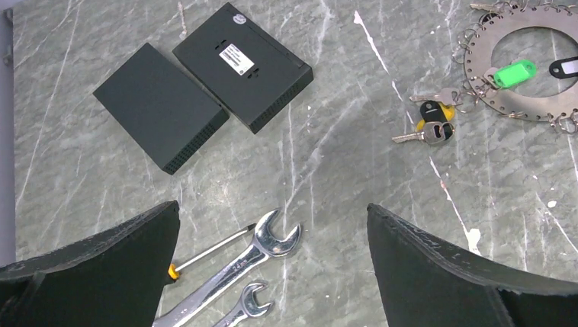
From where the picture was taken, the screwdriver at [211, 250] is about 35.3 centimeters away.
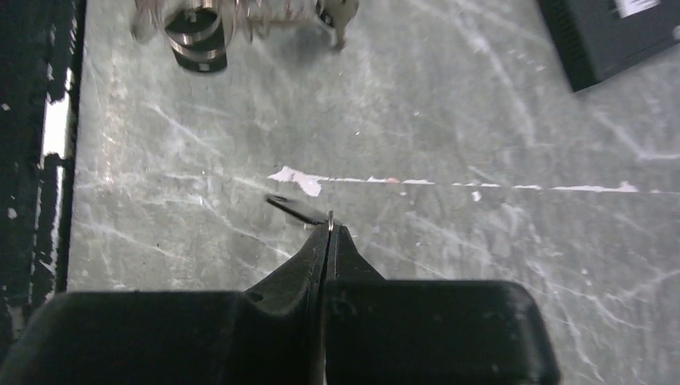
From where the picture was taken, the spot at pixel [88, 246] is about 18.3 centimeters away.
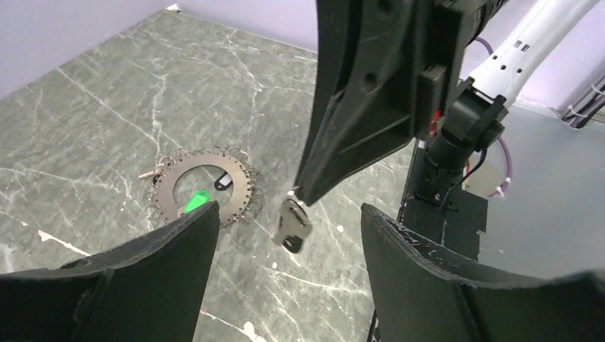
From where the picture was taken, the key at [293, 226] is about 19.5 centimeters away.
